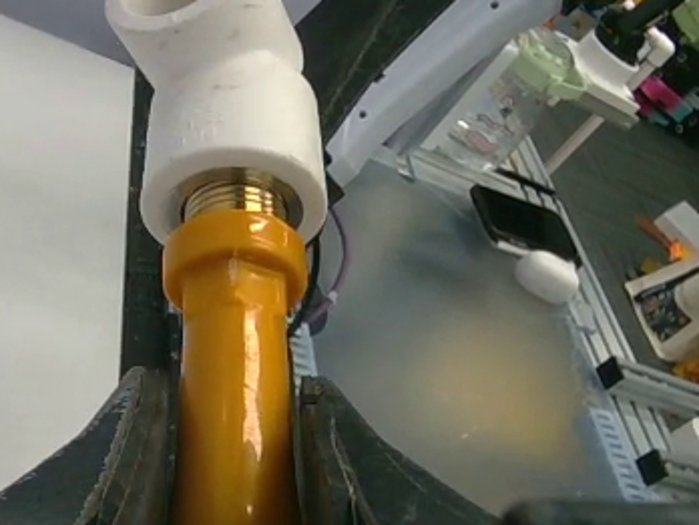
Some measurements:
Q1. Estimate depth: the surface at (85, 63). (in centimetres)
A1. About 72.3 cm.

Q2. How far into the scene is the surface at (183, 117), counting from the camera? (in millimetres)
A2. Close to 149 mm.

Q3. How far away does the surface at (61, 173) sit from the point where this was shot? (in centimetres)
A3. 61.1 cm or so.

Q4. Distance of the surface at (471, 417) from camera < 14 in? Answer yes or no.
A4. No

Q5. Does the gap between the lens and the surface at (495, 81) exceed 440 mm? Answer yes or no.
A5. Yes

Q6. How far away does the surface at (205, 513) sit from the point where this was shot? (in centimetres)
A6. Estimated at 11.2 cm.

